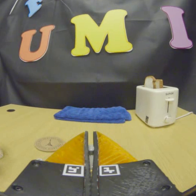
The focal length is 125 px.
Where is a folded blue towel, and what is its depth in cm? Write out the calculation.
Position in the image: (93, 114)
Edge pixels: (54, 114), (130, 114)
Size in the image = 130 − 54 = 76 px
Physical size ≈ 36.7 cm
Distance = focal length × physical size ÷ size in the image = 125 × 36.7 ÷ 76 = 60.4 cm
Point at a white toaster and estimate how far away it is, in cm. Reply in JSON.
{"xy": [157, 106], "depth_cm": 39.9}
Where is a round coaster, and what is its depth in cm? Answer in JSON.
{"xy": [49, 144], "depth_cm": 31.8}
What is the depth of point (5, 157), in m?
0.211
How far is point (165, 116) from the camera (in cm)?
39.0
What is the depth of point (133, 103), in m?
0.677
